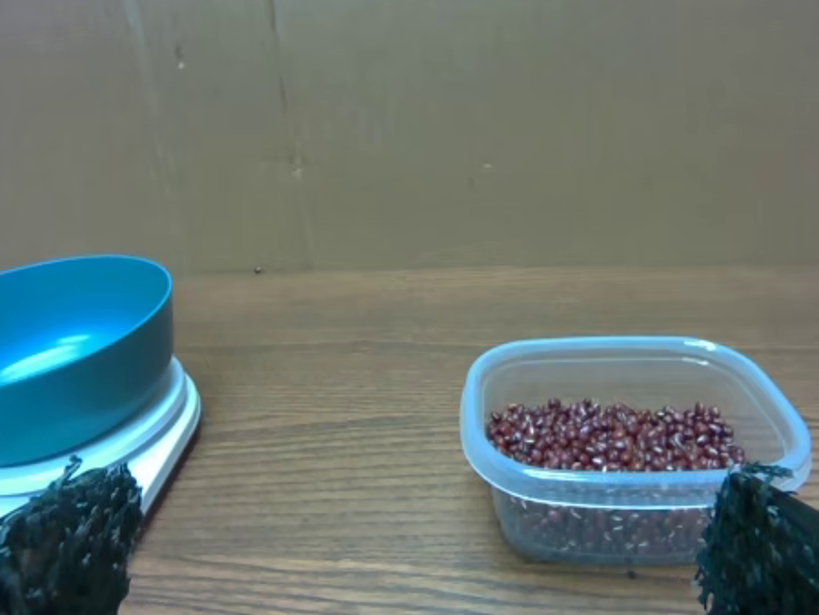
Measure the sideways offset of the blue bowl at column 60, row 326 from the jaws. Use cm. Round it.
Maybe 27 cm to the left.
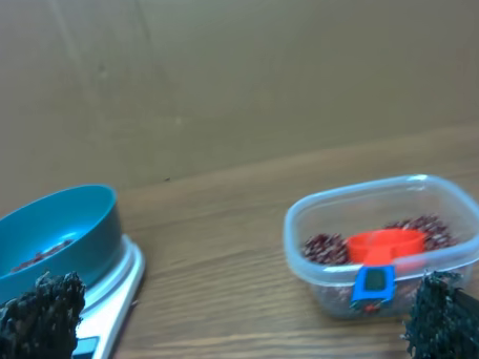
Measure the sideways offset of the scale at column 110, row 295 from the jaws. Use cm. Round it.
Maybe 15 cm to the left.
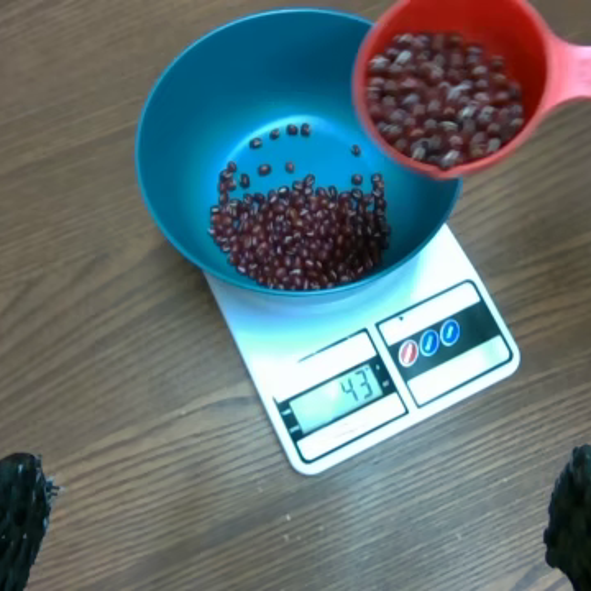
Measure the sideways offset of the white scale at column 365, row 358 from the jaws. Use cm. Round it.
Maybe 3 cm to the right.
